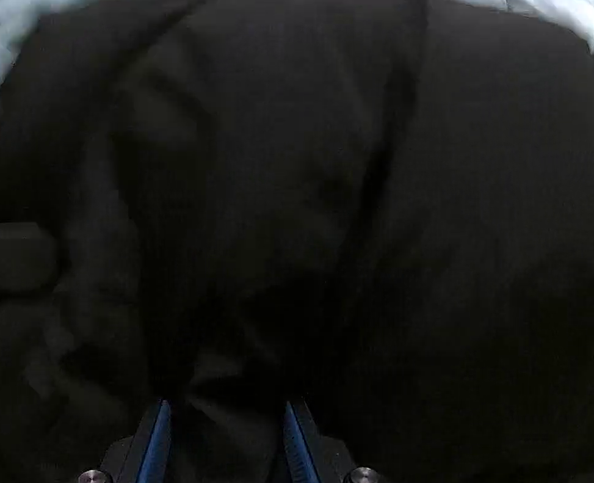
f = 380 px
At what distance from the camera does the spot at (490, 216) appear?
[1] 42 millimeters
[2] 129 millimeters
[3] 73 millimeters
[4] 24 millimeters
[2]

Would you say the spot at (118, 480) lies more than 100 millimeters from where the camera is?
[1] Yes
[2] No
[2]

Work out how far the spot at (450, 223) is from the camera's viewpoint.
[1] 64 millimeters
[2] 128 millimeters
[2]

